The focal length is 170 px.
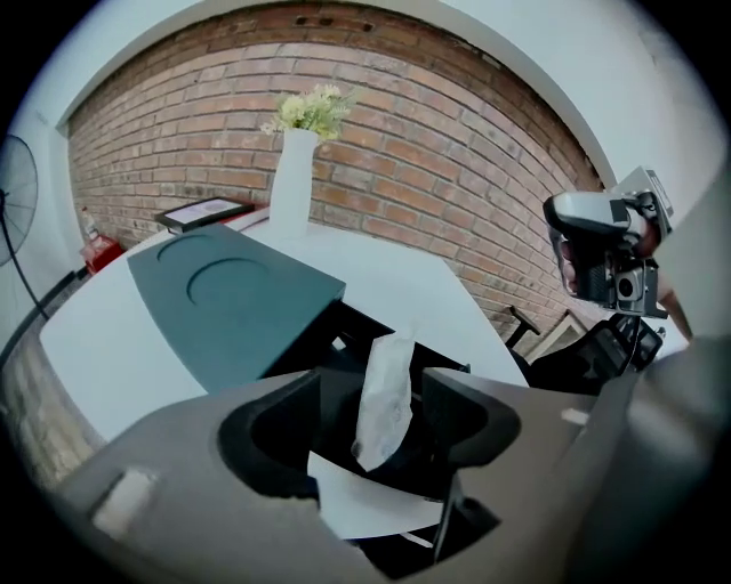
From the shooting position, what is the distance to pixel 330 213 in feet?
1.669

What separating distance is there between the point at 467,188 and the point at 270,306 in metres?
0.615

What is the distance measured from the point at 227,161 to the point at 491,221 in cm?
91.2

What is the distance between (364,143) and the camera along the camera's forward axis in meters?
0.392

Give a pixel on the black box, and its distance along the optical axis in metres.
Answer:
[344, 343], 0.205 metres

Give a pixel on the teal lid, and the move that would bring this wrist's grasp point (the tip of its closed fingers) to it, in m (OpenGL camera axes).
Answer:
[230, 300], offset (-0.124, 0.044, -0.014)

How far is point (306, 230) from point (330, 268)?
197 mm

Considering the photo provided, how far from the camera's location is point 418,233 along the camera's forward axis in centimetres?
55.0

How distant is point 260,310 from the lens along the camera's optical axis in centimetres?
12.7

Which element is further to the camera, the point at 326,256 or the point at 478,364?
the point at 326,256

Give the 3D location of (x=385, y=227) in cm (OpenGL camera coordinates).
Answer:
(5.8, 20.1, -53.8)

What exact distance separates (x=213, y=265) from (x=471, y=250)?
714mm

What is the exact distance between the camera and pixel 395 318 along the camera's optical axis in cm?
27.1

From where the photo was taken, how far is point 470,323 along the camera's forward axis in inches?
12.54

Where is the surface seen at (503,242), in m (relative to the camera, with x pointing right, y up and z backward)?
(0.528, 0.183, -0.559)

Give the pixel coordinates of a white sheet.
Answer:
(371, 510)

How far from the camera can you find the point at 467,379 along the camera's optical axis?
0.062 m

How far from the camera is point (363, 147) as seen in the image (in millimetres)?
399

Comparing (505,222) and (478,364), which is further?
(505,222)

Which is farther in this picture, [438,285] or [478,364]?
[438,285]

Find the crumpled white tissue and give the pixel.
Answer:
(385, 389)
